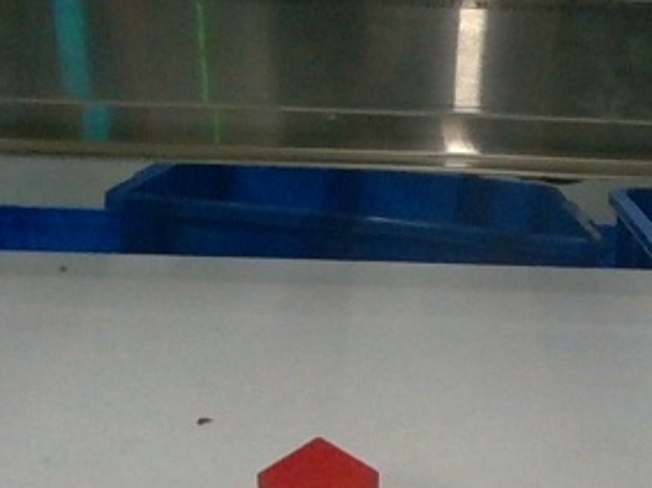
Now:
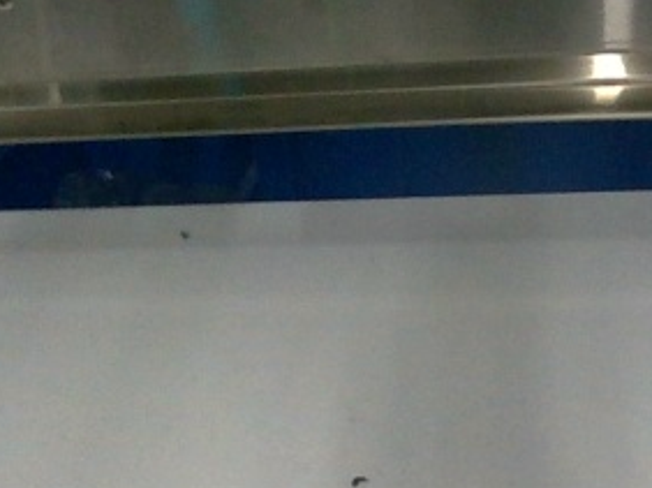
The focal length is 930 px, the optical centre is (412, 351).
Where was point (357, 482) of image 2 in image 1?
[202, 421]
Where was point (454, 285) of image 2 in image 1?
[299, 308]
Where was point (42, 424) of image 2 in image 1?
out of view
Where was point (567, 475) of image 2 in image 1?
[387, 421]
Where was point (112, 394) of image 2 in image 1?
out of view
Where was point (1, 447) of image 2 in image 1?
out of view
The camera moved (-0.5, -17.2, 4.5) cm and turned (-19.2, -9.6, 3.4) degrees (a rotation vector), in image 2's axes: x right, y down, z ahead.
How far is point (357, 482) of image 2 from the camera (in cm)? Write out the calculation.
Match in image 1: (202, 421)
Lens distortion: small
With the camera's turn undone = (202, 421) rotated by (19.2, 9.6, -3.4) degrees = (354, 113)
Shift in y = 113 − 482 = -369 px
Pixels from centre = 113 − 351 = -238 px
Depth = (focal length × move down − pixels from centre × move ahead) / shift = (930 × (-17.2) − (-238) × 4.5) / (-369) = (-15996 − (-1071)) / (-369) = -14925 / (-369) = 40.4 cm
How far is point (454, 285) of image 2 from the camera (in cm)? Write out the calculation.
Match in image 1: (299, 308)
Lens distortion: small
With the camera's turn undone = (299, 308) rotated by (19.2, 9.6, -3.4) degrees = (442, -18)
Shift in y = -18 − 285 = -303 px
Pixels from centre = -18 − 351 = -369 px
Depth = (focal length × move down − pixels from centre × move ahead) / shift = (930 × (-17.2) − (-369) × 4.5) / (-303) = (-15996 − (-1660.5)) / (-303) = -14335.5 / (-303) = 47.3 cm
